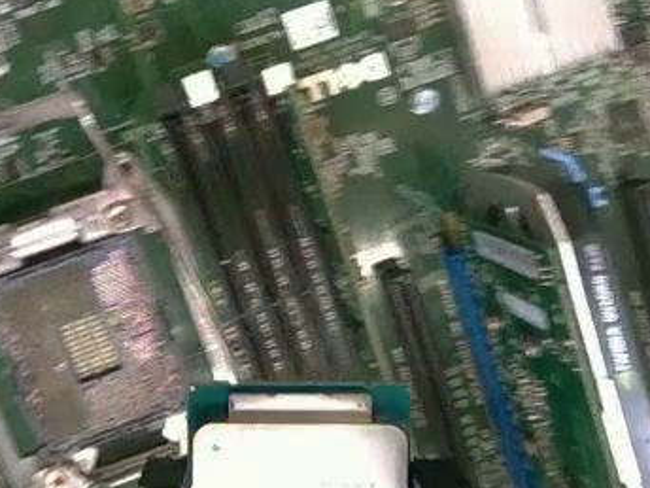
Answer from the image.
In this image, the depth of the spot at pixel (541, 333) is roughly 0.195 m.
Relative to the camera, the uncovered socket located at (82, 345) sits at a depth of 0.221 m.
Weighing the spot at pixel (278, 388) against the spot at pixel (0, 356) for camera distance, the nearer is the spot at pixel (278, 388).
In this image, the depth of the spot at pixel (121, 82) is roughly 0.214 m.
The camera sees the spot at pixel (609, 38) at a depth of 0.232 m.
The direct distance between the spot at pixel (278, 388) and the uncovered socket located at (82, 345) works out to 0.097 m.
